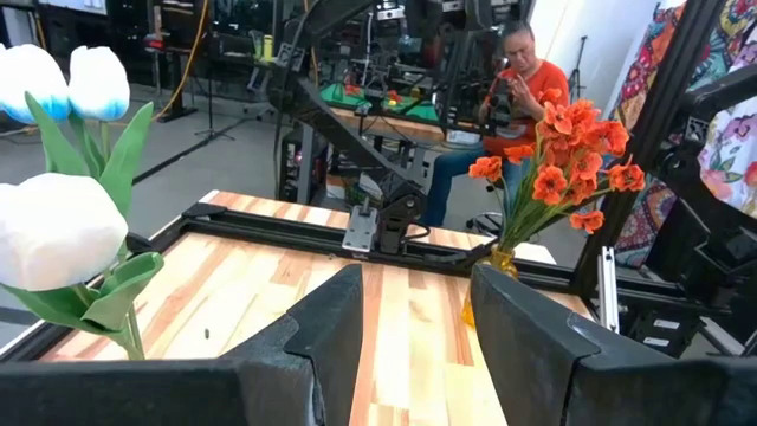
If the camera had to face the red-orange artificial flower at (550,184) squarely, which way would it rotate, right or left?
right
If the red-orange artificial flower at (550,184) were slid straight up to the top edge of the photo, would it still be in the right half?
yes
